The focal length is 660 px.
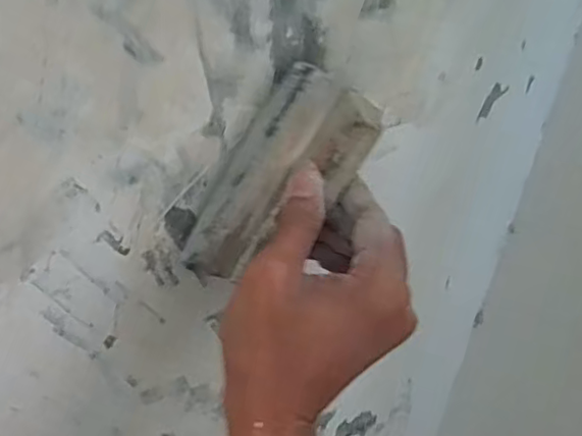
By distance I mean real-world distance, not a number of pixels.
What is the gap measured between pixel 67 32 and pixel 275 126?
0.111 m

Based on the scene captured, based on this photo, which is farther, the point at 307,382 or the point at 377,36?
the point at 377,36

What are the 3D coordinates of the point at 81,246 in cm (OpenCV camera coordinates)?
(-11.0, 1.5, 34.0)

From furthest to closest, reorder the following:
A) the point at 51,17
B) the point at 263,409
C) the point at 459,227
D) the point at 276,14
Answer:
the point at 459,227, the point at 276,14, the point at 263,409, the point at 51,17

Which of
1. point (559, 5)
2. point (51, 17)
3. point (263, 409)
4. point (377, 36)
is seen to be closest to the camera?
point (51, 17)

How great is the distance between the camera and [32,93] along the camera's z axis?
0.285 m

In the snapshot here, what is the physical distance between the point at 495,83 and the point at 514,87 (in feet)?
0.064

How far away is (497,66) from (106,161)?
269 millimetres

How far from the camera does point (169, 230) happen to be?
1.197ft

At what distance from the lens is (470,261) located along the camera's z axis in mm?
552

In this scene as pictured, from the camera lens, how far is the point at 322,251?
0.382 metres

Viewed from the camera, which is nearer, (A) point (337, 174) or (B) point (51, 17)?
(B) point (51, 17)

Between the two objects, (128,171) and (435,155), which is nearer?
(128,171)

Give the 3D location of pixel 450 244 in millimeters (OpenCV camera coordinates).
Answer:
(125, 21, 530)

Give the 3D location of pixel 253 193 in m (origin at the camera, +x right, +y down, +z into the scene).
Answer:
(-0.020, -0.013, 0.354)

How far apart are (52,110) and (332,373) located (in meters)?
0.176

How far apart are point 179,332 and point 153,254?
0.217 ft

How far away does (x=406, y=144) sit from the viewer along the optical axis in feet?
1.425

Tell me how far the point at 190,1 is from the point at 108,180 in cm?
9.7

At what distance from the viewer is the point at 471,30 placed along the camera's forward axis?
1.360 ft

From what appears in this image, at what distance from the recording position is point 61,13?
27.5 cm

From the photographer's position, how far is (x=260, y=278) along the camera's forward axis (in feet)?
1.032

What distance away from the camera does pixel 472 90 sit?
1.453ft
